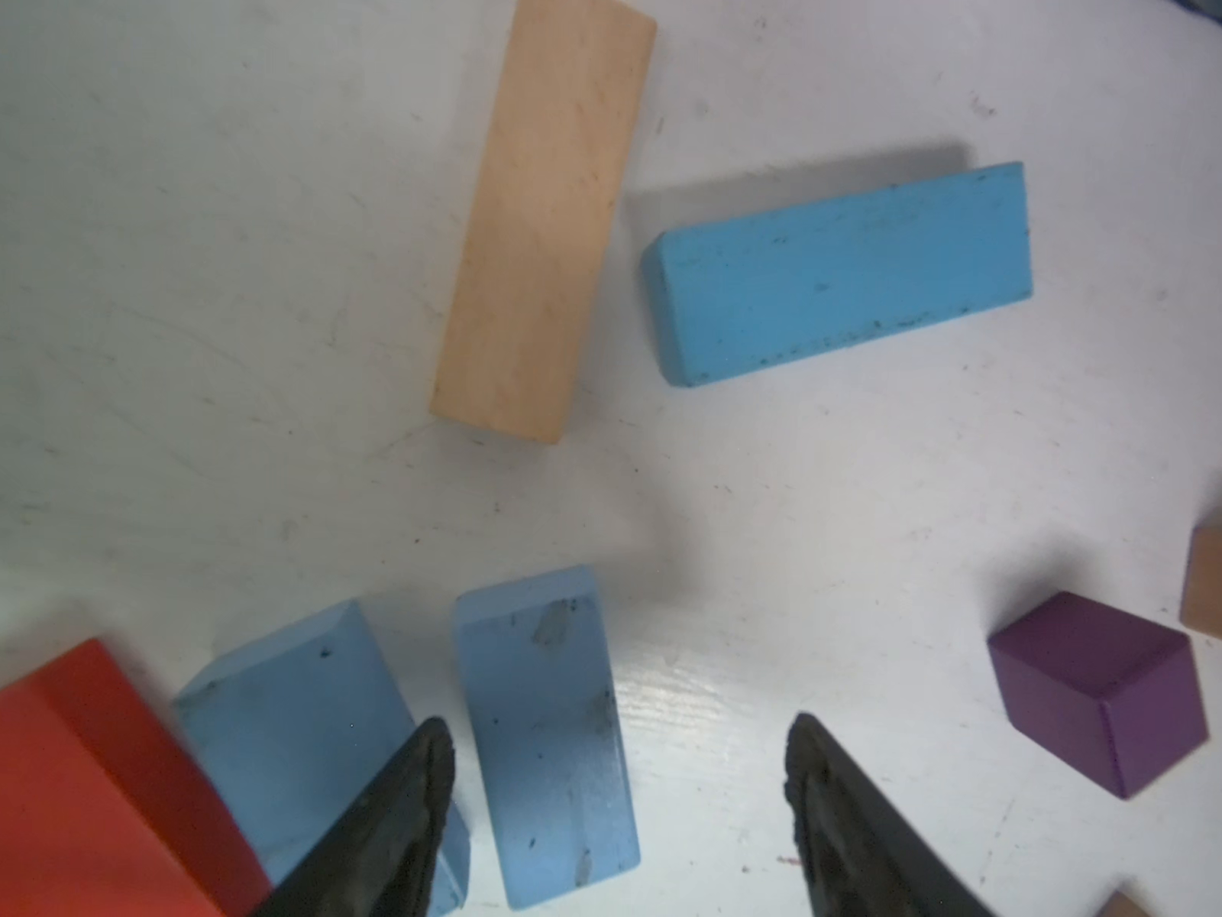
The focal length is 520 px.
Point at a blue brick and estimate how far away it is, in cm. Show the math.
Location: (544, 739)
Edges: (477, 751), (619, 725)
Apparent size = sqrt((619 - 477)^2 + (751 - 725)^2) = 144 px
Actual size ≈ 2.9 cm
Distance from the camera = focal length * actual size / apparent size = 520 * 2.9 / 144 = 10.5 cm
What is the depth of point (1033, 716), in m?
0.14
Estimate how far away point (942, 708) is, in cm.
14.2
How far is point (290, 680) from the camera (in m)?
0.09
